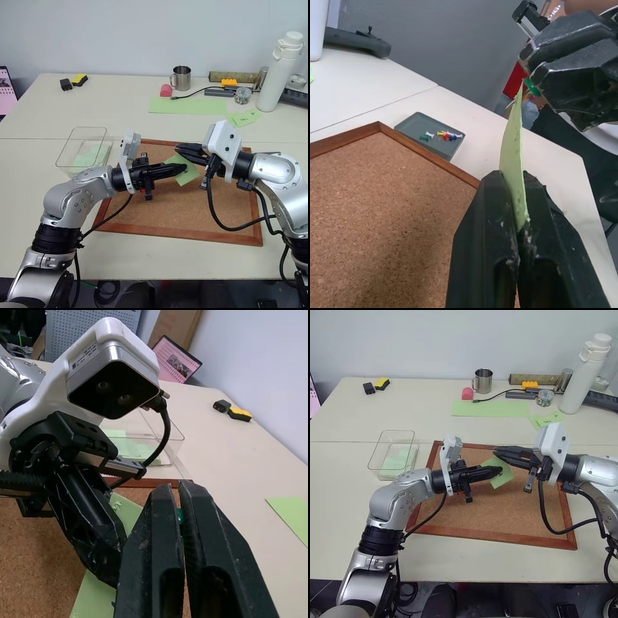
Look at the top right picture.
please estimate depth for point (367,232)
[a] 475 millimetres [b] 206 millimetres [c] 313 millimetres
b
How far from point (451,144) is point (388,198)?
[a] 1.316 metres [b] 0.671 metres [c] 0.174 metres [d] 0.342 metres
c
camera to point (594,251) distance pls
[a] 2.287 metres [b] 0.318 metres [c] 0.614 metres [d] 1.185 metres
b
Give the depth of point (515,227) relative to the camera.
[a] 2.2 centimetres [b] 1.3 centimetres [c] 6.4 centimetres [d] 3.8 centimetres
c
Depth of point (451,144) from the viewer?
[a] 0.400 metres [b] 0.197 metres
a
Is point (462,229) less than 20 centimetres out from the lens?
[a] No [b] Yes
b
